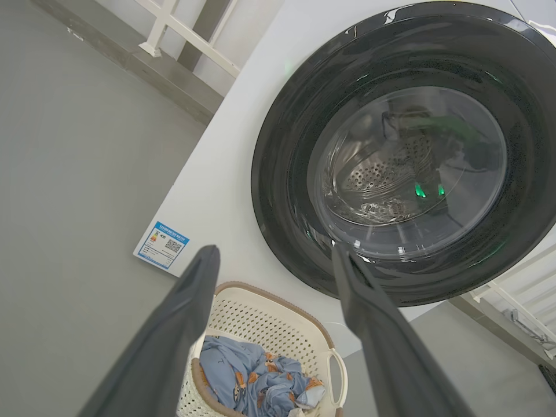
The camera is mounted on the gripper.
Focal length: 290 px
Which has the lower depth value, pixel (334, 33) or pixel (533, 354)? Pixel (334, 33)
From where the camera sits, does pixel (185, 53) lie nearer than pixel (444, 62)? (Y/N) N
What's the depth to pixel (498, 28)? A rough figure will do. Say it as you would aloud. Thirty centimetres
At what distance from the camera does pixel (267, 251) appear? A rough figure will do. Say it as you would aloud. Fifty-three centimetres
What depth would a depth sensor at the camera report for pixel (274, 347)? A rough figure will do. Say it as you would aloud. Sixty-two centimetres
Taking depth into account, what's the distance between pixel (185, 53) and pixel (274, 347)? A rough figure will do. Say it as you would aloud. One hundred ten centimetres
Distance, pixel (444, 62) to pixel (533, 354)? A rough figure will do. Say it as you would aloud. Two hundred nineteen centimetres
